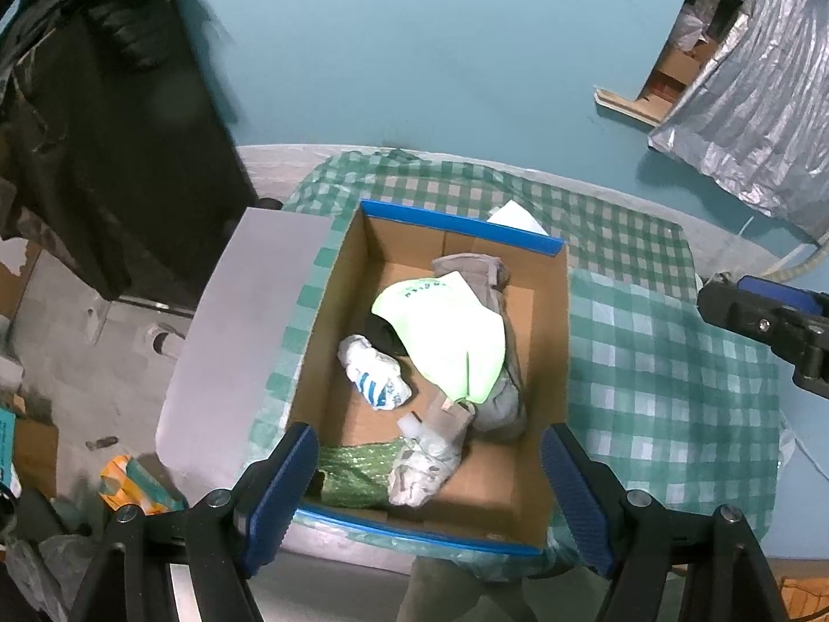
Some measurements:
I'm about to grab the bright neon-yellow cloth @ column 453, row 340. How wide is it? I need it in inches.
about 3.6 inches

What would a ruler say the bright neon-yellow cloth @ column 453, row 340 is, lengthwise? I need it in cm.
about 14.3 centimeters

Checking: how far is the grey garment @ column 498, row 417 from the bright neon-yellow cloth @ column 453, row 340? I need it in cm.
about 8.8 centimeters

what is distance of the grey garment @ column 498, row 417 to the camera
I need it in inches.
about 12.7 inches

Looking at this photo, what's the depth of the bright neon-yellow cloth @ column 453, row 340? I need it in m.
about 0.351 meters

